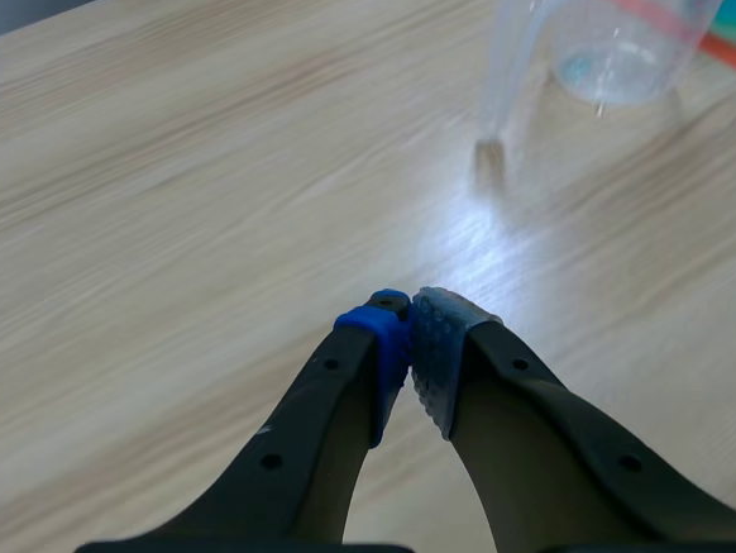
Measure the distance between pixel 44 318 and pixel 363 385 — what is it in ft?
0.751

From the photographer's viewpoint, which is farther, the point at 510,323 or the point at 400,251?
the point at 400,251

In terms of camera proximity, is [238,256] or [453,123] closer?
[238,256]

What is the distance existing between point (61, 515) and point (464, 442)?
0.182 m

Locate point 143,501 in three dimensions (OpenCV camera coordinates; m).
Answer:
(-0.091, 0.091, 0.198)

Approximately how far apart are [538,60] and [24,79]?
14.90 inches

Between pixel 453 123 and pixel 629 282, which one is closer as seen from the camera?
pixel 629 282

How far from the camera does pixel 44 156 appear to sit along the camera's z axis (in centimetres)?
32.9

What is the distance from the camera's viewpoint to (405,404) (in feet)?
0.685

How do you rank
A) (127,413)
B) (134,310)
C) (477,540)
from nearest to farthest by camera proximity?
(477,540), (127,413), (134,310)

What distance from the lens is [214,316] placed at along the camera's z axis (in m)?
0.244

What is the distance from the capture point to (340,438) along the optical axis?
0.083m

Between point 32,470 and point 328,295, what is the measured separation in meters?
0.149

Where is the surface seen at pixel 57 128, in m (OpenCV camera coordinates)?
(-0.214, -0.102, 0.344)

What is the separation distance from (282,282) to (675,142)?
0.753ft

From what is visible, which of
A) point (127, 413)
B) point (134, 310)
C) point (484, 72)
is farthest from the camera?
point (484, 72)

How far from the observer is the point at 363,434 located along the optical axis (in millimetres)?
102

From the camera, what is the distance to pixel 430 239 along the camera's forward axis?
256 mm

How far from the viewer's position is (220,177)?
30.0cm

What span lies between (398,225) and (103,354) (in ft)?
0.526

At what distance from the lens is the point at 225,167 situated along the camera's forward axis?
0.304 m

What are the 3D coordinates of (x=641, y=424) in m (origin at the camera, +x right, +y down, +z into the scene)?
(0.109, 0.059, 0.194)

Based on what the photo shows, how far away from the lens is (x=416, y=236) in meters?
0.259
